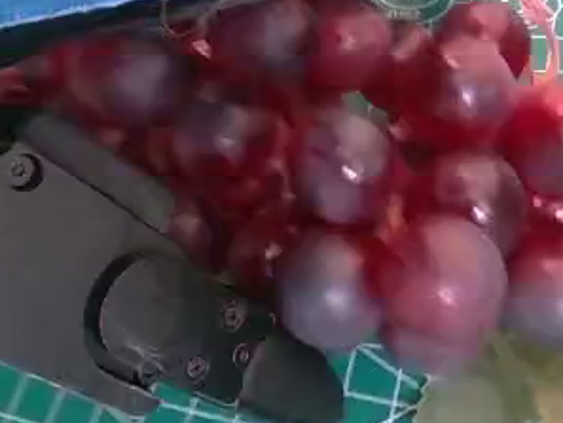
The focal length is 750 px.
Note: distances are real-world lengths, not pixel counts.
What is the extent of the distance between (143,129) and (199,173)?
1.1 cm

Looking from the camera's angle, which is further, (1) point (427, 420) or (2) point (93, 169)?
(1) point (427, 420)

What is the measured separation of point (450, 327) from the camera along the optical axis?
10.1 cm

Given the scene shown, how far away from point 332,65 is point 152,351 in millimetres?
49

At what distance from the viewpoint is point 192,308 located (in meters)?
0.10

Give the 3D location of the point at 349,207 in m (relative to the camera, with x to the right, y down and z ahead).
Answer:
(0.010, -0.001, 0.107)

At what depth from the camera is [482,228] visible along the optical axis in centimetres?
10.1

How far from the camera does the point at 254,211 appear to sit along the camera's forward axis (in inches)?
4.51

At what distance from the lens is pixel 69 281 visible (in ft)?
0.29

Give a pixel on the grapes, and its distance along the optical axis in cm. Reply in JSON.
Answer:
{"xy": [427, 184], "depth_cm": 10.7}

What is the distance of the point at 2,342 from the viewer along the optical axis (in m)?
0.09

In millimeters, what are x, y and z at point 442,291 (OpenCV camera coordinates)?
(22, 10, 100)

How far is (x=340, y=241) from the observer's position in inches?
4.24

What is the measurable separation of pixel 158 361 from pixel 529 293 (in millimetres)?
50

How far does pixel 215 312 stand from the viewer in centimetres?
10.0
